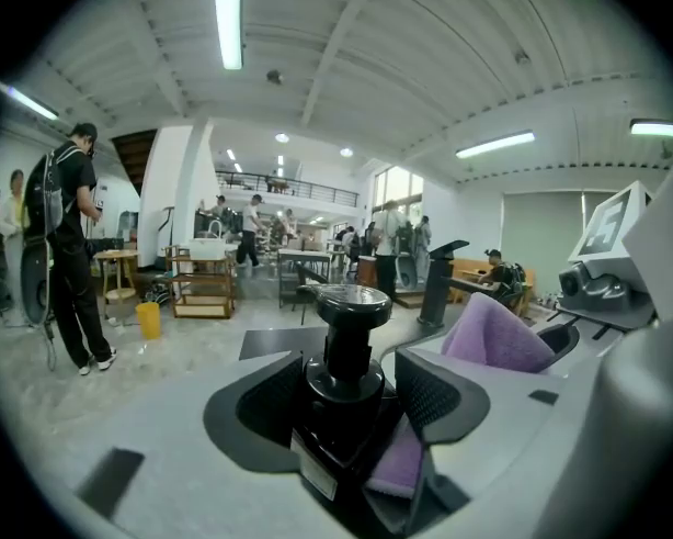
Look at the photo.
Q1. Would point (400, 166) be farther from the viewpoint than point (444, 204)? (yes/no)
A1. No.

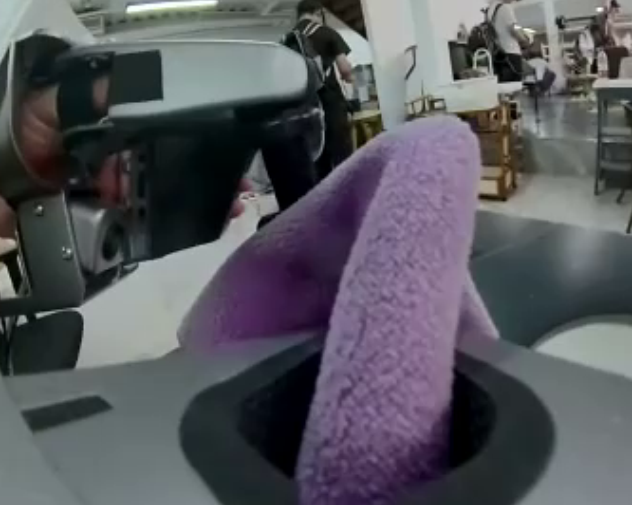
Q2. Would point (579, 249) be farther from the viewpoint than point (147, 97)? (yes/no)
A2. Yes.

